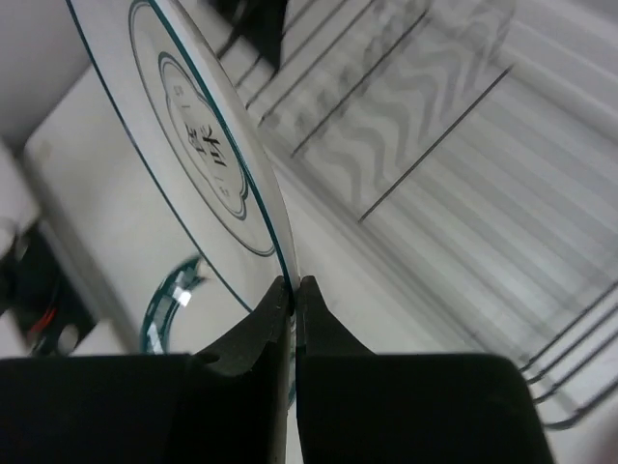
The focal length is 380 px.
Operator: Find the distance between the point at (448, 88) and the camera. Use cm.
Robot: 39.8
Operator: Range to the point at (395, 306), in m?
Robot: 0.375
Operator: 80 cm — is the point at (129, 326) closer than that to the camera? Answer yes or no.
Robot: yes
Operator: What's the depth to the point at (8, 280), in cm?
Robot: 53.8
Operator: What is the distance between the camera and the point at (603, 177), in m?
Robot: 0.339
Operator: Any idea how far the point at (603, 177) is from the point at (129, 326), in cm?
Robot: 53.1
